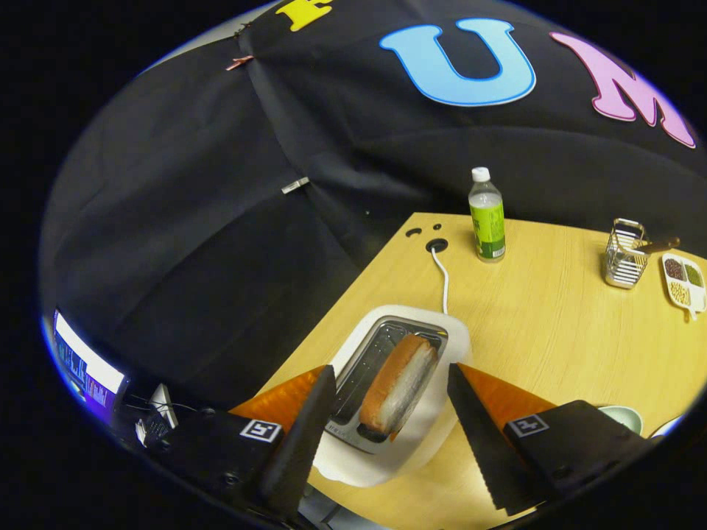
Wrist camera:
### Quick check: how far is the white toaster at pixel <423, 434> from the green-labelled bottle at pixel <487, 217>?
Roughly 38.2 cm.

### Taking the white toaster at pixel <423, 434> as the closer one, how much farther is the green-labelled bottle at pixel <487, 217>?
Roughly 23.9 cm.

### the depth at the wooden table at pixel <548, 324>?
Roughly 26.4 cm.

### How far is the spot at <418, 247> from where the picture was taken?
Roughly 55.6 cm.

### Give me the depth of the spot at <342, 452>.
Roughly 13.3 cm.

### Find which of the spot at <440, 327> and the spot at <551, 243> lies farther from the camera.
The spot at <551, 243>.

